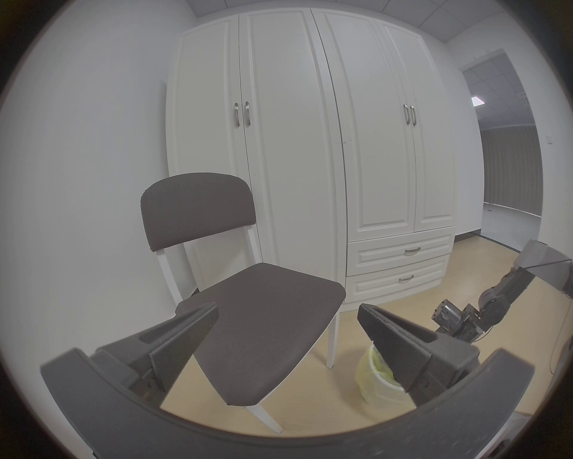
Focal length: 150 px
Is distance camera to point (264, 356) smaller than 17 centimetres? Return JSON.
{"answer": false}
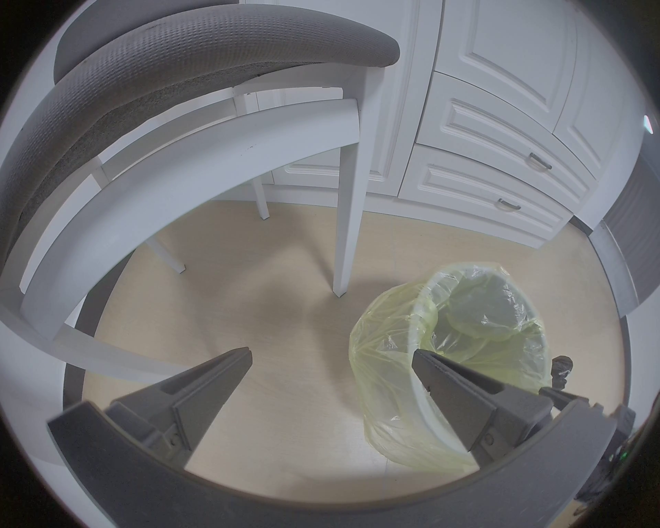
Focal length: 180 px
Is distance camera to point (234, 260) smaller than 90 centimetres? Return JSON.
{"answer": true}
